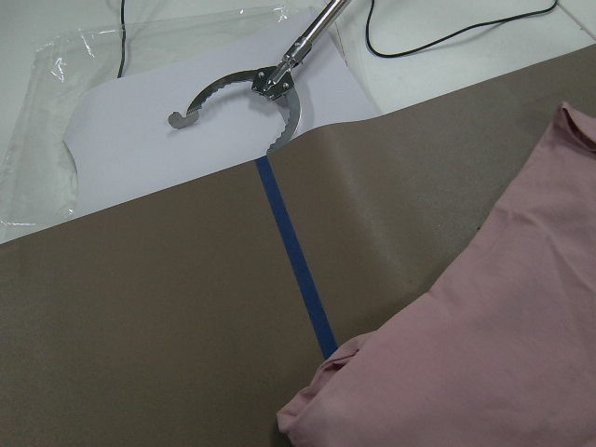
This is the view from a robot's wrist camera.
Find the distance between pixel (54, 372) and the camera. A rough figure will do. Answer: approx. 28 centimeters
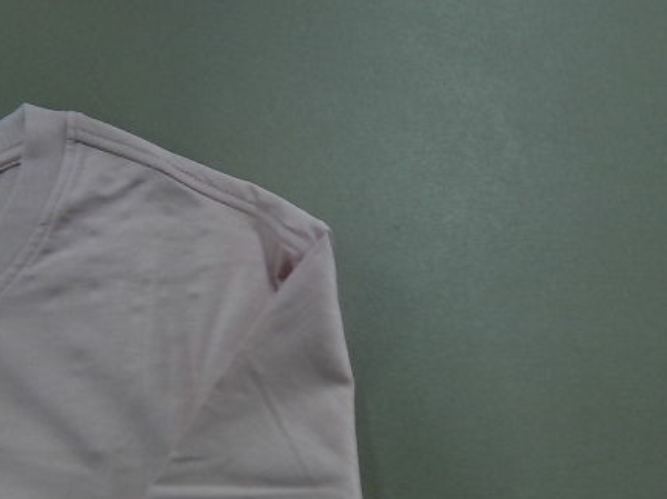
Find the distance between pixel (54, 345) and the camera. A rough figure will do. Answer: approx. 27 centimeters
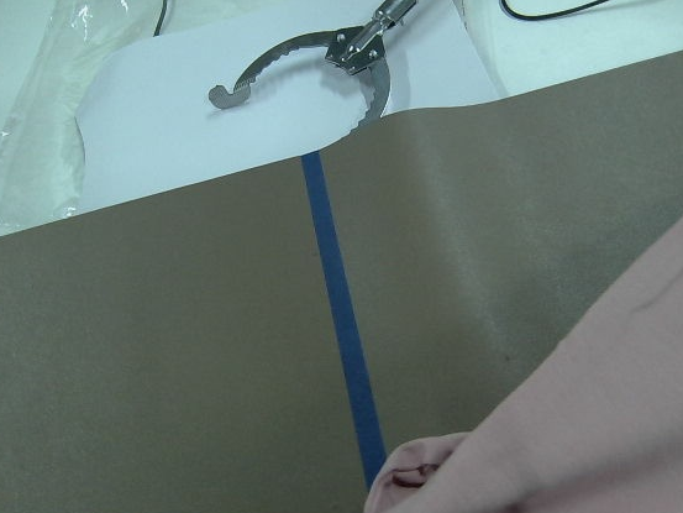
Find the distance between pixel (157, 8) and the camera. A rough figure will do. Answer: approx. 57 centimeters
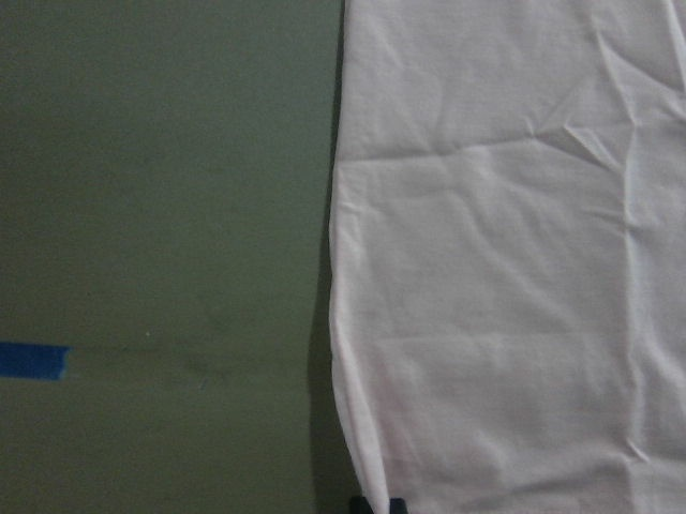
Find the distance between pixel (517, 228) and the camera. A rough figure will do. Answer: approx. 18 centimeters
